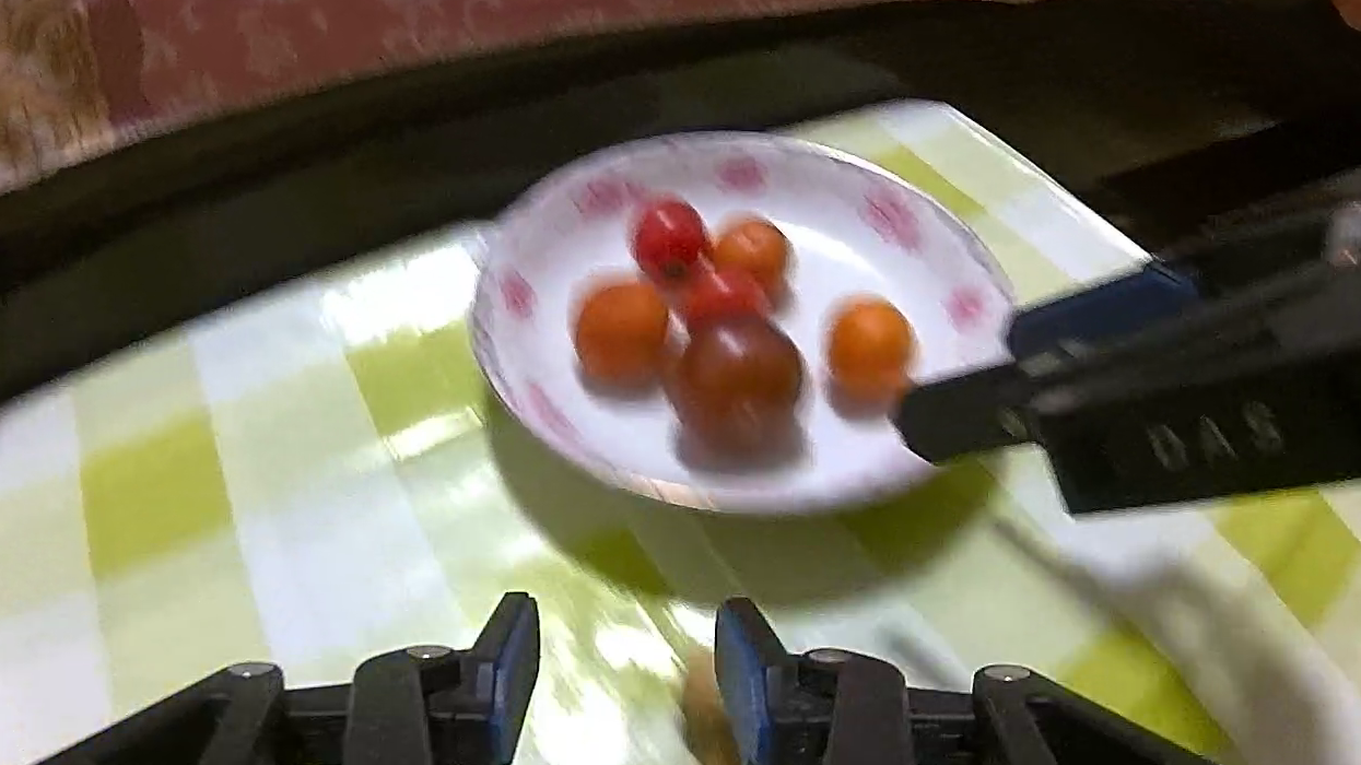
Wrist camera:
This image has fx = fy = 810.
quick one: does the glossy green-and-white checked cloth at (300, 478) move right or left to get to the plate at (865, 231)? Right.
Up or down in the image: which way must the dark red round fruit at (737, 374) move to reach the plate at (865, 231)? Up.
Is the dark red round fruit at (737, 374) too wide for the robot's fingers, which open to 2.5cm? Yes.
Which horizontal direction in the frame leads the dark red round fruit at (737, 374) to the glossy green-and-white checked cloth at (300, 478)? Left.
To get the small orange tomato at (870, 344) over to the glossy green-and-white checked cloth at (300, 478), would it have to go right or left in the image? Left.
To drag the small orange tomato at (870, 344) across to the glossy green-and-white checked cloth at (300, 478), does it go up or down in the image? Down.
